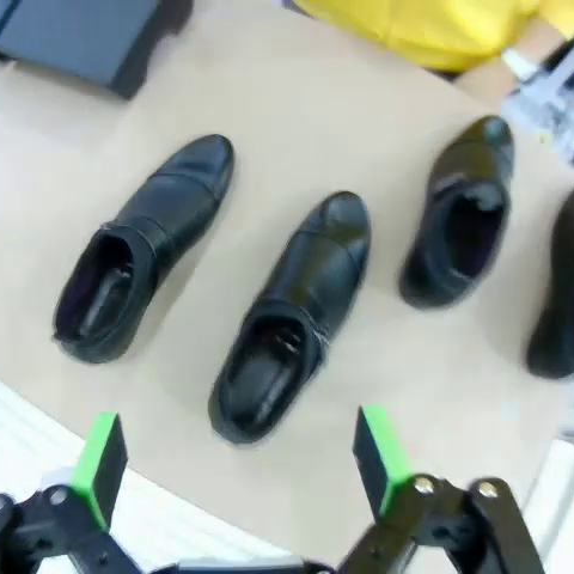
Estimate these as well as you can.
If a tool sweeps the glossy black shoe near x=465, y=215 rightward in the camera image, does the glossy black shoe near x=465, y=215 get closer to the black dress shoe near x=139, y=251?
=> No.
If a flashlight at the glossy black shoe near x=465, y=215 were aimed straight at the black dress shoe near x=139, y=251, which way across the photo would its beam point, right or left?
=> Left.
